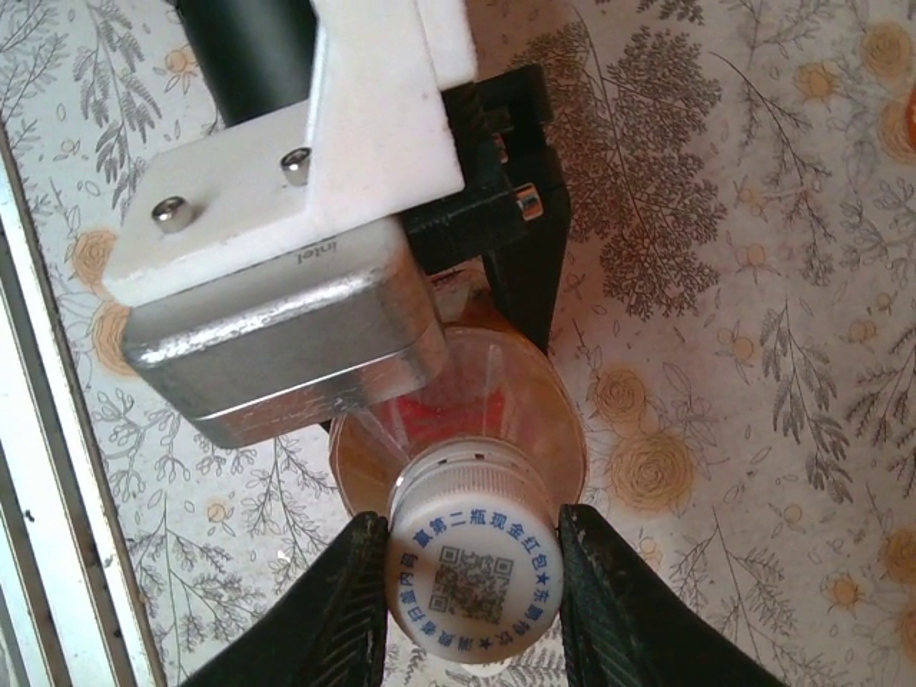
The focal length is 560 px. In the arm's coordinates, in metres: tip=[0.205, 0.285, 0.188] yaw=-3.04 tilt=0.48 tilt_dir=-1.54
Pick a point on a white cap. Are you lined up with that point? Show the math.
White cap: pixel (465, 580)
Going straight down, the gripper lands at: (471, 535)
Offset right in the picture ≈ -0.002 m
Offset up in the picture ≈ -0.006 m
Picture right, in the arm's axes = (cos(yaw), sin(yaw)) = (cos(-3.04), sin(-3.04)) = (-0.995, -0.101)
Picture up, in the arm's axes = (-sin(yaw), cos(yaw)) = (0.101, -0.995)
Move = offset right × picture right + offset up × picture up = -0.002 × (-0.995, -0.101) + (-0.006) × (0.101, -0.995) = (0.001, 0.006) m
New position = tip + move = (0.205, 0.285) + (0.001, 0.006) = (0.206, 0.291) m
Distance to move = √(0.001² + 0.006²) = 0.006 m
Lined up (within 0.02 m)? 0.006 < 0.02, so yes
